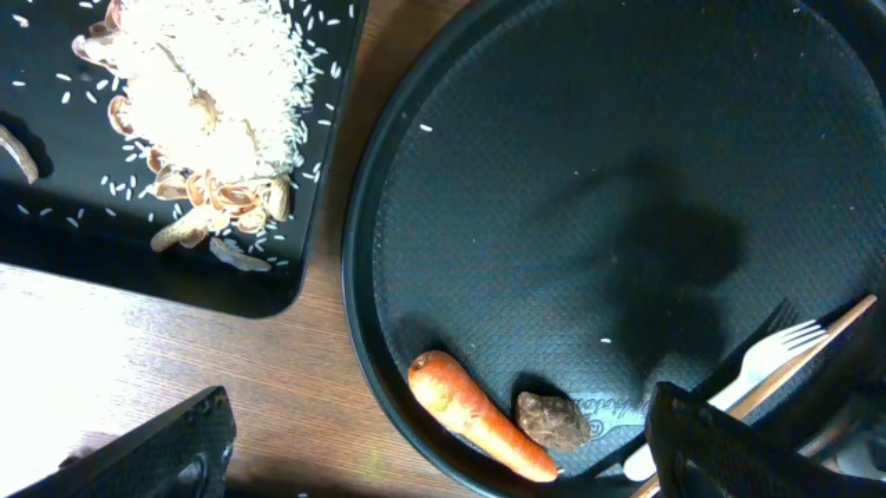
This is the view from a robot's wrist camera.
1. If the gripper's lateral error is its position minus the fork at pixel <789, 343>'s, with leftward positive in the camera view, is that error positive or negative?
positive
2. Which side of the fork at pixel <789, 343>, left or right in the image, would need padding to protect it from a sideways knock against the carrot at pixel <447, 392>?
left
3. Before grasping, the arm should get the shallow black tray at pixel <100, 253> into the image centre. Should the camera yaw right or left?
left
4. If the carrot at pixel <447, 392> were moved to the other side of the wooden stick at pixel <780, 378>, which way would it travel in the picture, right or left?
right
